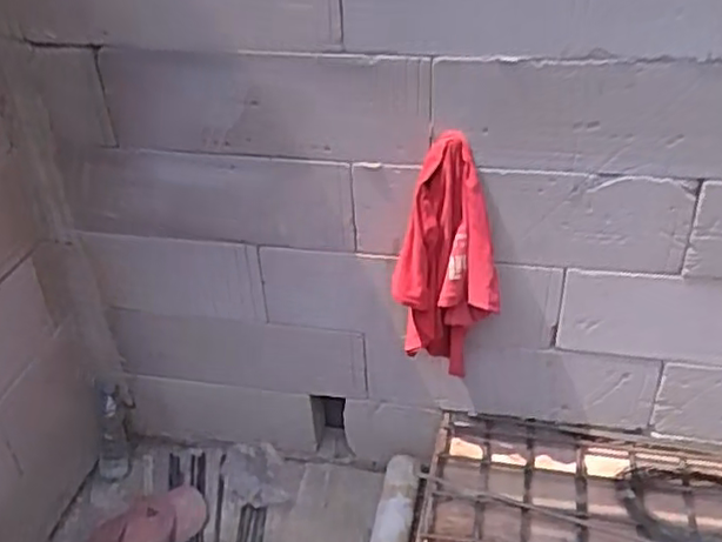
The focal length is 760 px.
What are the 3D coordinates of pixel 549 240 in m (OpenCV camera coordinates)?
(0.353, -0.057, 1.426)

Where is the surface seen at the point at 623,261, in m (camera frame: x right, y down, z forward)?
(0.489, -0.018, 1.419)

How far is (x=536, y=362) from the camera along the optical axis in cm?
160.1

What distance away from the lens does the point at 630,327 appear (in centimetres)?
151.4

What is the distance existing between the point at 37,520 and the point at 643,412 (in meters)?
1.46

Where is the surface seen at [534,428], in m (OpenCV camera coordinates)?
(0.396, 0.360, 1.740)

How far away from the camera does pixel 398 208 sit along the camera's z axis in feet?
4.83

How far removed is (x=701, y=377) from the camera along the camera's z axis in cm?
156.4

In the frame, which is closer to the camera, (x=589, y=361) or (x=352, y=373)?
(x=589, y=361)

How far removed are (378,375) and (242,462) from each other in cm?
43.8

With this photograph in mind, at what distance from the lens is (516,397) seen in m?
1.71

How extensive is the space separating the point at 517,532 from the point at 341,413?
56.0cm

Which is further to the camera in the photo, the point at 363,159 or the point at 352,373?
the point at 352,373

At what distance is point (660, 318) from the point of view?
148.4 cm

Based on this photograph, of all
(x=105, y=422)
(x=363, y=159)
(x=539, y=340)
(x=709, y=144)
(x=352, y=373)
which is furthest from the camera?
(x=105, y=422)

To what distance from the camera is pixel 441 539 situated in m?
1.50

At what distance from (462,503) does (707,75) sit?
930 millimetres

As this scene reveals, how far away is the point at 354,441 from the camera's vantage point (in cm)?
196.9

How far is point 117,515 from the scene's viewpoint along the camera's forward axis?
1901mm

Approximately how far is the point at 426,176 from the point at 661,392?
72.5 centimetres

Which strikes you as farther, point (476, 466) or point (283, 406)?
point (283, 406)

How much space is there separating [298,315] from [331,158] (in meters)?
0.45

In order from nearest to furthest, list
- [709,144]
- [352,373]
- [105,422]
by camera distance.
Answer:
[709,144] < [352,373] < [105,422]
